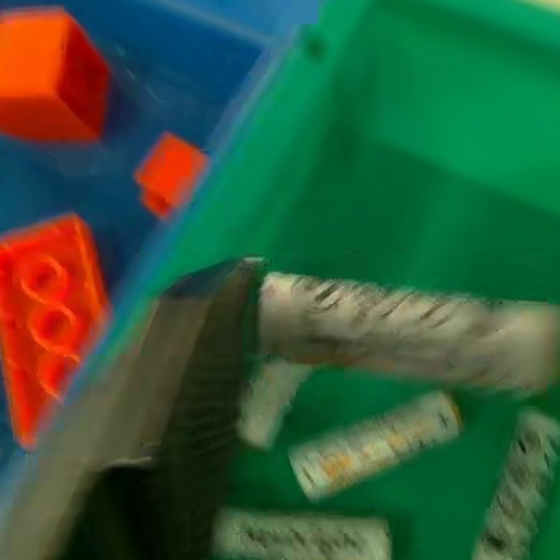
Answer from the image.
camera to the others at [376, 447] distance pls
0.18m
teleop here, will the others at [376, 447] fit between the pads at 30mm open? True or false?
true
